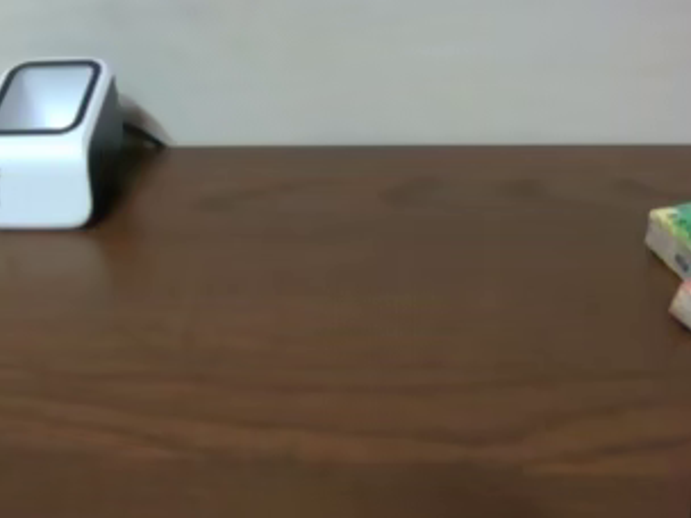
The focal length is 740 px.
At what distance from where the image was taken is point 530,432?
33.5 cm

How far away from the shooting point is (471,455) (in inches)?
12.76

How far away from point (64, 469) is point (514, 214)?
1.083 ft

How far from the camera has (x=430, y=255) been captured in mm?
467

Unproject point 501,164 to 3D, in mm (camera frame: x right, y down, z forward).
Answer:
(120, -73, 579)

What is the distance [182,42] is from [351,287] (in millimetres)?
264

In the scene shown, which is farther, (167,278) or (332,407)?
(167,278)

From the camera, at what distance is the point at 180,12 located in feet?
1.831

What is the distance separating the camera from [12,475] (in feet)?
1.025

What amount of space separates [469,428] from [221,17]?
1.230 feet

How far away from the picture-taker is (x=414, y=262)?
18.08 inches

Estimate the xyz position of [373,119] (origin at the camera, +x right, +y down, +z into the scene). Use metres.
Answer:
(0.022, -0.113, 0.602)

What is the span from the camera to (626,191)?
538mm

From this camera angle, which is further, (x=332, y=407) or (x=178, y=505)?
(x=332, y=407)

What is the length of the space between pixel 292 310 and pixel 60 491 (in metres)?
0.160

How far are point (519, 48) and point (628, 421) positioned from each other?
325 millimetres

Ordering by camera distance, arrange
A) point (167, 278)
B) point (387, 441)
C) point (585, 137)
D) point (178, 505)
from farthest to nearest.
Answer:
1. point (585, 137)
2. point (167, 278)
3. point (387, 441)
4. point (178, 505)

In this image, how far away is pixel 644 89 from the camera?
0.583 metres

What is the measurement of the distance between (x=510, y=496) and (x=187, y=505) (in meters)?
0.132

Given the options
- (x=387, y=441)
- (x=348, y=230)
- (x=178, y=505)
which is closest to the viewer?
(x=178, y=505)

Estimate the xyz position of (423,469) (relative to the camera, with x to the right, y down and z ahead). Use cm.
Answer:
(3.3, 9.0, 31.7)

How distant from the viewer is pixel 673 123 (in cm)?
59.7

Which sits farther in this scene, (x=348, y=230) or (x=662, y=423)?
(x=348, y=230)
